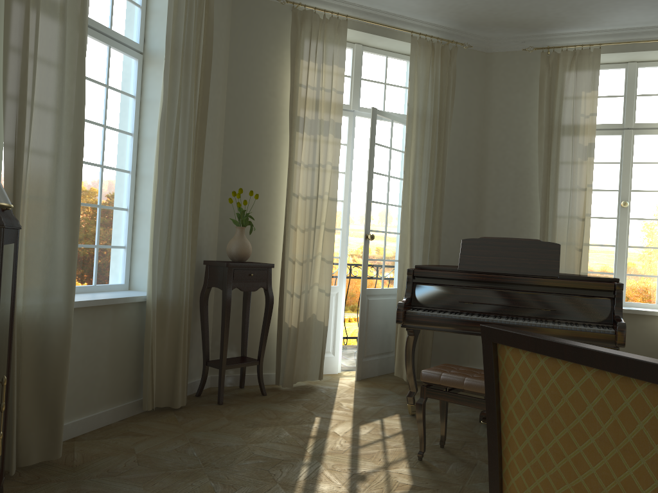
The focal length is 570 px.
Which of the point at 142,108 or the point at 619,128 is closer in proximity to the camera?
the point at 142,108

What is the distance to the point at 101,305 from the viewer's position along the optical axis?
12.1 ft

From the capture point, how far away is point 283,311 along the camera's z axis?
5053mm

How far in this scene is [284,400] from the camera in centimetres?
470

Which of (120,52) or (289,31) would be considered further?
(289,31)

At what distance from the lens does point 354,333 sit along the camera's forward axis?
13.4 metres

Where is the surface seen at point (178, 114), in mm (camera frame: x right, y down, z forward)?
(-1085, -955, 4121)

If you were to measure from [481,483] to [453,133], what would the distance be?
3.78 meters

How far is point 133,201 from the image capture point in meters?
4.41

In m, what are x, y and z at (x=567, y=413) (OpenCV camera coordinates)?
(0.55, 0.39, 1.32)

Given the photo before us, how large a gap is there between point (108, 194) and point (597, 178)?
4.82 meters

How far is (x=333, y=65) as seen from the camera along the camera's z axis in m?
5.23

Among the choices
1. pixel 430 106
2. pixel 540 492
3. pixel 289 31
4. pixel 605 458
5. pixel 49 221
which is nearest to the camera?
pixel 605 458

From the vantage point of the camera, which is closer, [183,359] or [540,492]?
[540,492]

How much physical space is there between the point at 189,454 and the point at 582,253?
4.08 m

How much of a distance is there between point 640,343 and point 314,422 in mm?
3447

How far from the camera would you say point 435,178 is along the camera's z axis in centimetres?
574

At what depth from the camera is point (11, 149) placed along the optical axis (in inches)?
113

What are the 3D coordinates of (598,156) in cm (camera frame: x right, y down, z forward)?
(285, -95, 602)

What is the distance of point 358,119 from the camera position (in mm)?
13347

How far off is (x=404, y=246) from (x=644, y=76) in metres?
3.09

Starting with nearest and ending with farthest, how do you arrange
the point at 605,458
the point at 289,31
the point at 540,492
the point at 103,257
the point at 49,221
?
1. the point at 605,458
2. the point at 540,492
3. the point at 49,221
4. the point at 103,257
5. the point at 289,31

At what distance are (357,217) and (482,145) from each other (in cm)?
729
